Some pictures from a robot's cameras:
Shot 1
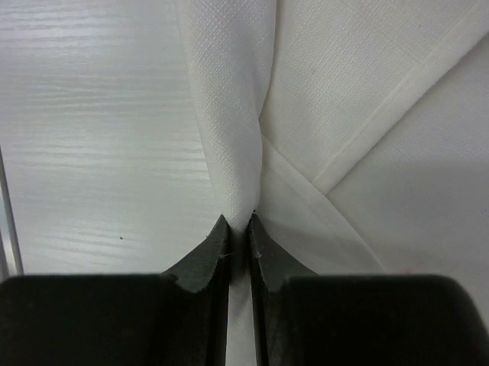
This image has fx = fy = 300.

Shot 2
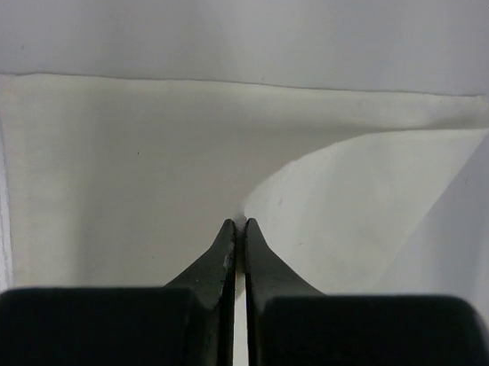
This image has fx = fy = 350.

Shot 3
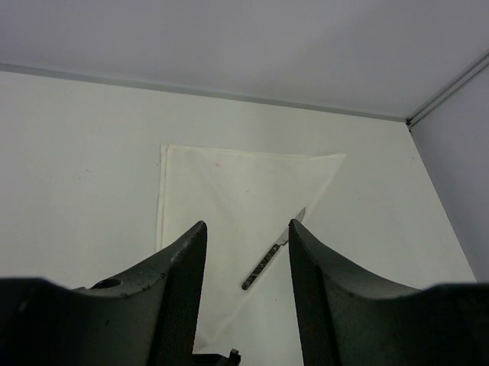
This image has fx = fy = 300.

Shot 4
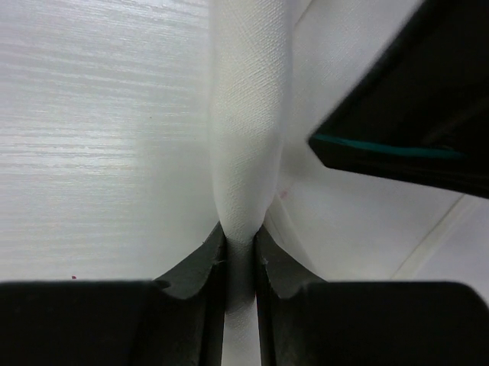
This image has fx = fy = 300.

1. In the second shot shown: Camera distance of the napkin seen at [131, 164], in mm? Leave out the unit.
240
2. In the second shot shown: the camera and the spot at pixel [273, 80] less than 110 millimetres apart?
no
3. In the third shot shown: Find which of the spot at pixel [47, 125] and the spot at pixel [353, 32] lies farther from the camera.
spot at pixel [353, 32]
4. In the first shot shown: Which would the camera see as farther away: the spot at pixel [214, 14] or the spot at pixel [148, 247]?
spot at pixel [148, 247]
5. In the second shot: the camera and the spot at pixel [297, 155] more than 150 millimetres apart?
yes
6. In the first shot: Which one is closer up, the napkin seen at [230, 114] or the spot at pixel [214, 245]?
spot at pixel [214, 245]
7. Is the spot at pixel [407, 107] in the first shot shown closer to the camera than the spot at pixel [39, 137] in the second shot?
yes
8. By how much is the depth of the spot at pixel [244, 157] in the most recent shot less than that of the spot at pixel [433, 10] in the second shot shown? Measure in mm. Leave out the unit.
223
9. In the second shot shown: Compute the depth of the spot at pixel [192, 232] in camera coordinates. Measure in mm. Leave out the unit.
274
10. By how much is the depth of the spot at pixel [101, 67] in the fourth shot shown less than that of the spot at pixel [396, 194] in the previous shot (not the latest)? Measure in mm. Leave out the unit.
686
